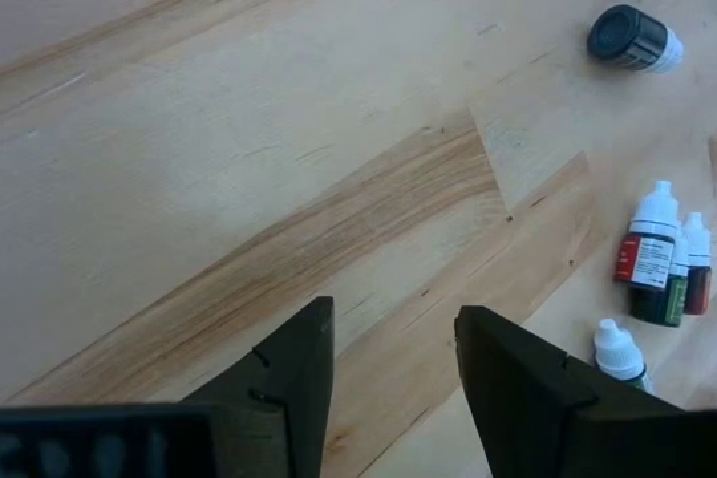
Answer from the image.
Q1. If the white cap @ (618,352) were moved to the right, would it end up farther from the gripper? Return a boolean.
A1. true

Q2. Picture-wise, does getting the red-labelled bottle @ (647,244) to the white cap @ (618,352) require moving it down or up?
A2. down

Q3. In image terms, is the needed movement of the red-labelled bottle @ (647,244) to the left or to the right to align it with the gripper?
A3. left

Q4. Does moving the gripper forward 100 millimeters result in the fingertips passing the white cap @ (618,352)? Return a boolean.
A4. true

